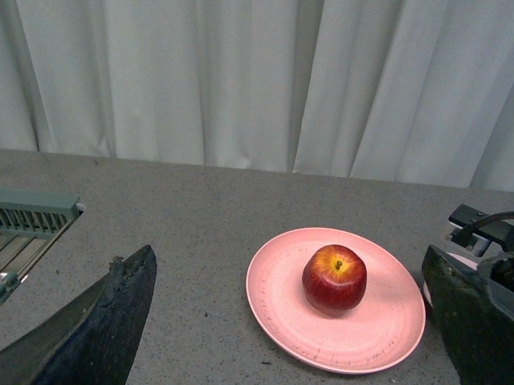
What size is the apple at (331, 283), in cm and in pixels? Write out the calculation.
True size ≈ 8.1 cm
Edges: (312, 305), (357, 256)
Apparent size = √((357 - 312)² + (305 - 256)²) = 67 px
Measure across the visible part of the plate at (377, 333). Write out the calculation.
True size ≈ 22.3 cm
Edges: (252, 259), (418, 342)
Apparent size = √((418 - 252)² + (342 - 259)²) = 186 px
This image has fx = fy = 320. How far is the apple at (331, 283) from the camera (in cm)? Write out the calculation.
Distance from the camera = focal length · true size / apparent size = 320 · 8.1 / 67 = 38.7 cm
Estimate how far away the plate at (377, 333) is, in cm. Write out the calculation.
Distance from the camera = focal length · true size / apparent size = 320 · 22.3 / 186 = 38.4 cm
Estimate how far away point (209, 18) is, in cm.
57.6
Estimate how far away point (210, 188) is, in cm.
65.5
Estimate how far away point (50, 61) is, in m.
0.632
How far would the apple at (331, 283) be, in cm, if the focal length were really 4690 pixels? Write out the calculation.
Distance from the camera = focal length · true size / apparent size = 4690 · 8.1 / 67 = 567.0 cm
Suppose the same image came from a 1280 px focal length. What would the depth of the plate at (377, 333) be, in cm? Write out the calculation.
Distance from the camera = focal length · true size / apparent size = 1280 · 22.3 / 186 = 153.5 cm
